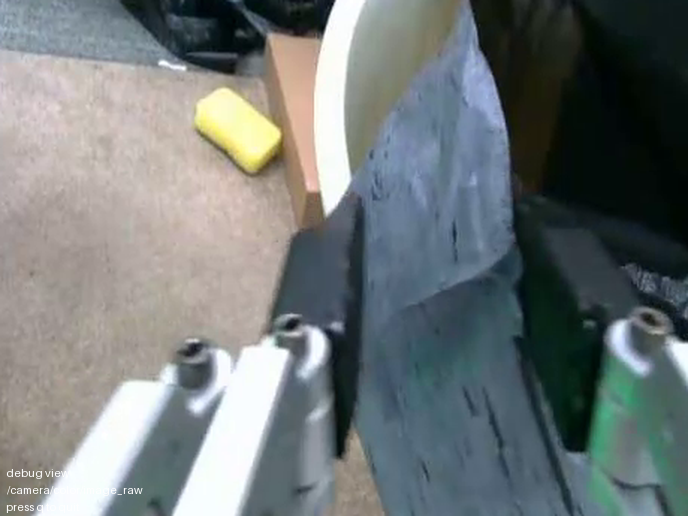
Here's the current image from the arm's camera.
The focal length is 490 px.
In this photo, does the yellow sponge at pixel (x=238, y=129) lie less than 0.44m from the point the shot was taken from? no
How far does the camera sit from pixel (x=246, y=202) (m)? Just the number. 0.631
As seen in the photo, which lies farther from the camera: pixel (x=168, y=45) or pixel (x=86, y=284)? pixel (x=168, y=45)
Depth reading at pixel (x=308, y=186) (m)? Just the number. 0.603
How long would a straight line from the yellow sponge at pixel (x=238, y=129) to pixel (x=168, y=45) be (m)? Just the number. 0.196
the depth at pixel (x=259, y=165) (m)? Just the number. 0.658
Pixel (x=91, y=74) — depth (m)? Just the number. 0.672
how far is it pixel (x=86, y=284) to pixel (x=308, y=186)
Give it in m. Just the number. 0.251
